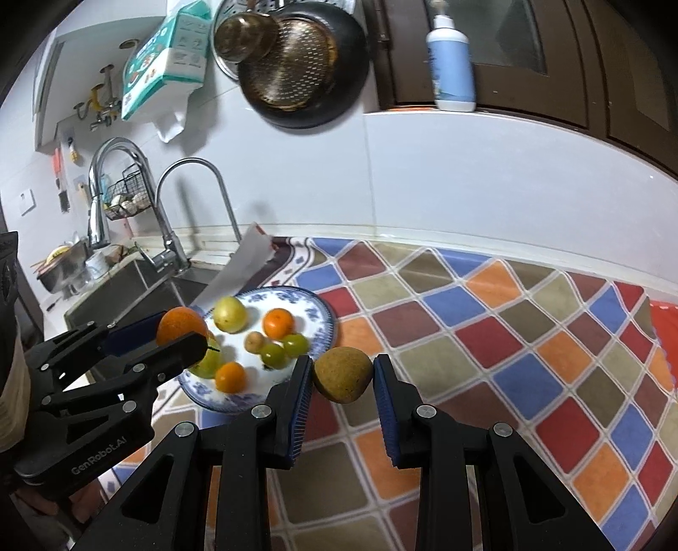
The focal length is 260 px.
### Which way, left or right, is the correct direction to pan the camera to centre the yellow-green fruit @ <229, 314>?
Options: right | left
left

### Is there more horizontal room between the yellow-green fruit @ <229, 314> and the left edge of the photo than between it and the right edge?
Options: yes | no
no

### A case fits the brownish-yellow round fruit @ <343, 382> snugly. Would there be room to spare if the yellow-green fruit @ <229, 314> were put in it instead?
Options: yes | no
no

### With two side-by-side cameras at this spot, which would have the bigger pixel offset between views: the brownish-yellow round fruit @ <343, 382> or the yellow-green fruit @ <229, 314>?
Options: the brownish-yellow round fruit | the yellow-green fruit
the brownish-yellow round fruit

